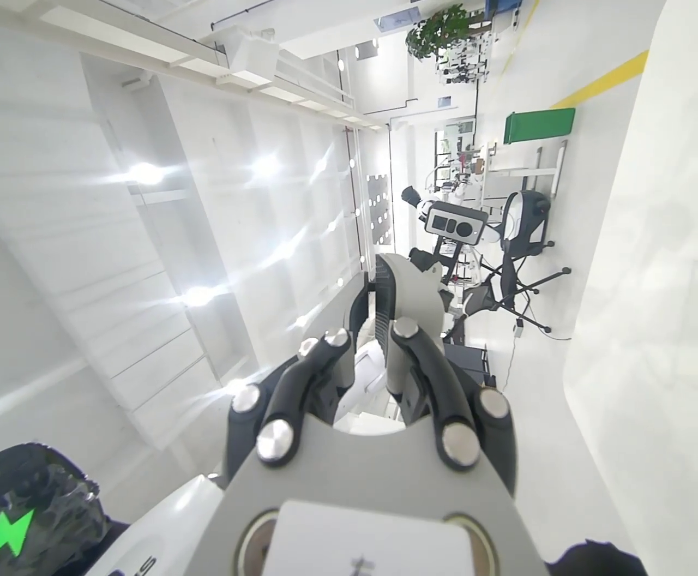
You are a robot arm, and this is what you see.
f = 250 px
Q1. between the panelled wall at x=199, y=295 and the spot at pixel x=510, y=207 which is further from camera
A1. The panelled wall at x=199, y=295 is further.

Q2. At what distance from the camera does the spot at pixel x=413, y=163 appear? I need it in feet. Round it.
A2. The spot at pixel x=413, y=163 sits about 23 ft away.

Q3. please estimate depth for the spot at pixel x=651, y=484
I need it in feet. Round it.
A3. I'd say 1 ft.

